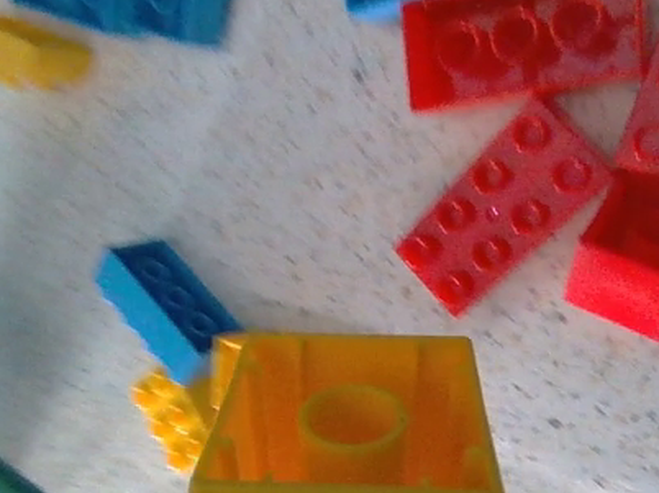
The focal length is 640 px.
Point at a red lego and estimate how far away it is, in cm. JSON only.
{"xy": [554, 27], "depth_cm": 16.6}
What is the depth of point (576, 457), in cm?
21.6
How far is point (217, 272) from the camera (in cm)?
27.8
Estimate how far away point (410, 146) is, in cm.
21.8
